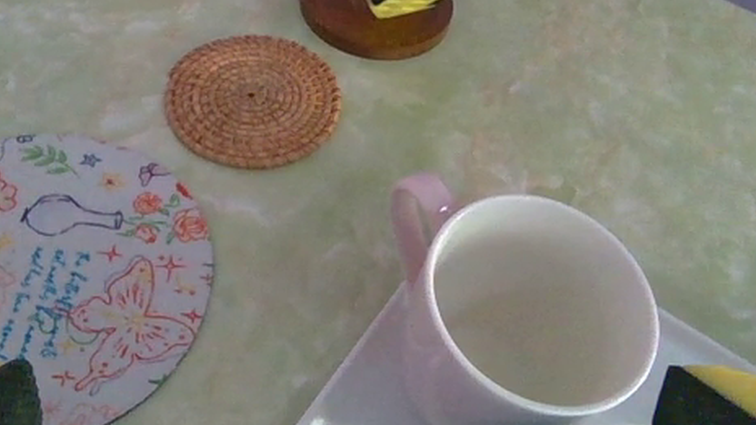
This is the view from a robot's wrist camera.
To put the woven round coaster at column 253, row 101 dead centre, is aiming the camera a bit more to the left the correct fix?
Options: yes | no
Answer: yes
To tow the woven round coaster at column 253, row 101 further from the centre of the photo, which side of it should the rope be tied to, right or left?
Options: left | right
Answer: left
